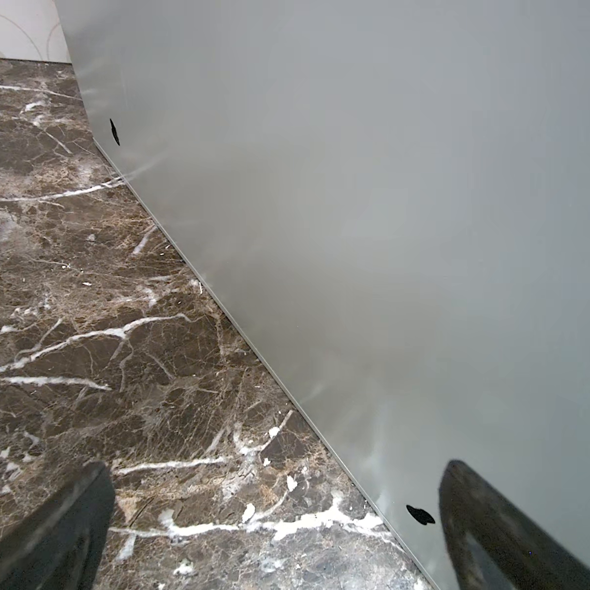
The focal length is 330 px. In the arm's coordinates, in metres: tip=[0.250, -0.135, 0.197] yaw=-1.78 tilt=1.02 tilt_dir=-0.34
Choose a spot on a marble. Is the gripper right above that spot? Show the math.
Marble: pixel (20, 340)
Spot straight below the gripper: (220, 500)
Gap right in the image ≈ -0.174 m
Gap up in the image ≈ 0.109 m
Image right, in the arm's axes = (cos(yaw), sin(yaw)) = (cos(-1.78), sin(-1.78)) = (-0.208, -0.978)
Image up, in the arm's axes = (-sin(yaw), cos(yaw)) = (0.978, -0.208)
Move = gap right × image right + gap up × image up = -0.174 × (-0.208, -0.978) + 0.109 × (0.978, -0.208) = (0.143, 0.147) m
New position = tip + move = (0.250, -0.135) + (0.143, 0.147) = (0.393, 0.012) m
Length of the move = √(0.143² + 0.147²) = 0.205 m
Lined up (within 0.02 m)? 0.205 ≥ 0.02, so no
